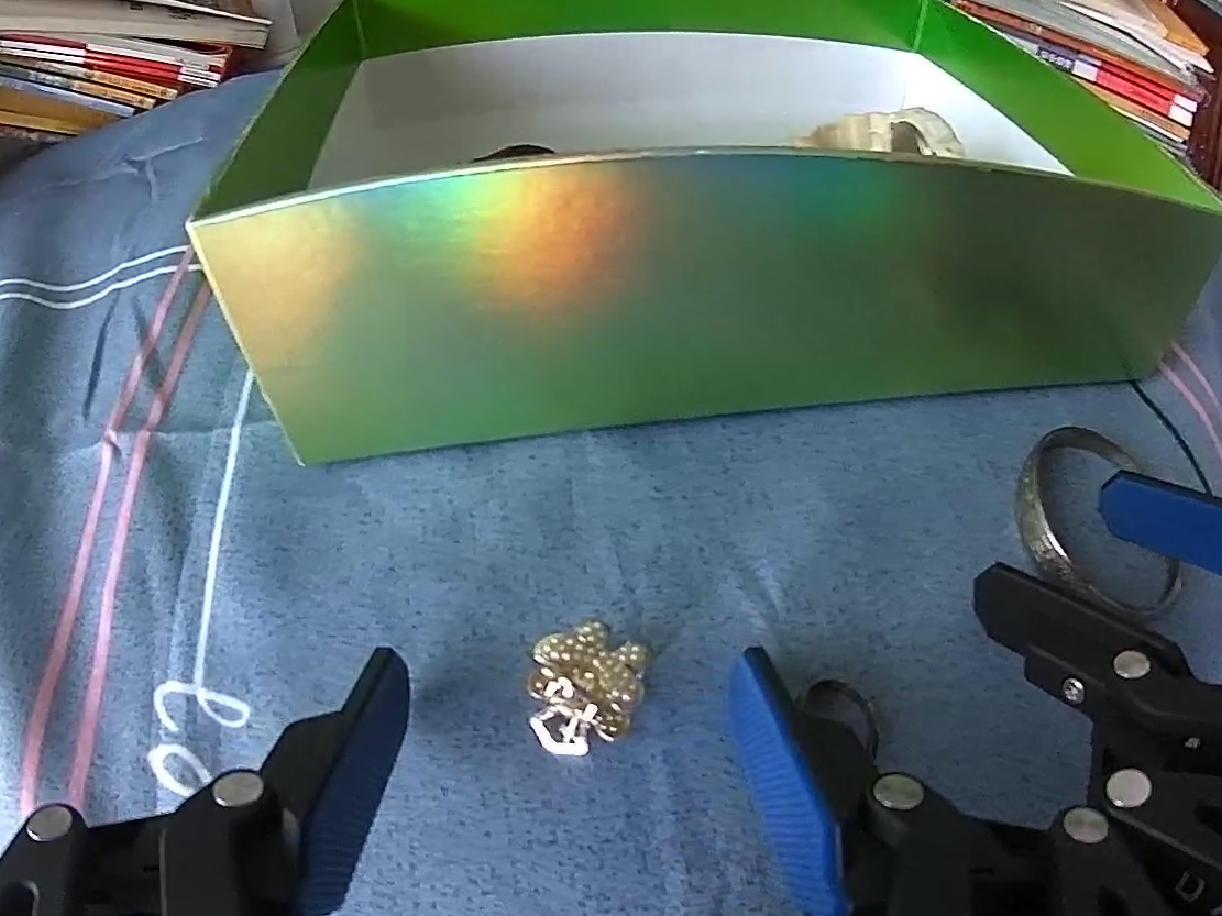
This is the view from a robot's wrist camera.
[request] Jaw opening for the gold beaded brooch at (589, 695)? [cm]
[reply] 2.1 cm
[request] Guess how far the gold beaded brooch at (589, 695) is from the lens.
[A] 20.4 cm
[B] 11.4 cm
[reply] B
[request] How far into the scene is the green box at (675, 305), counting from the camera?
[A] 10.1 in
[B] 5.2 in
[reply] B
